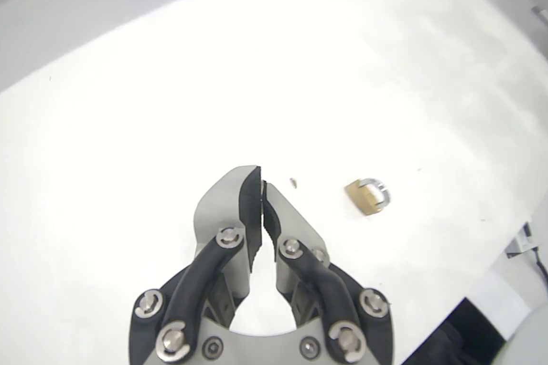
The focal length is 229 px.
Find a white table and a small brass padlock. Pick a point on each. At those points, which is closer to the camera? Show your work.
White table: pixel (179, 77), depth ≈ 31.3 cm
Small brass padlock: pixel (367, 196), depth ≈ 26.2 cm
Compare the depths: 26.2 < 31.3
Closer to the camera: small brass padlock
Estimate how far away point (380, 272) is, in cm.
27.4
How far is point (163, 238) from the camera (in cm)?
25.7
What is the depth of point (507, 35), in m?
0.393
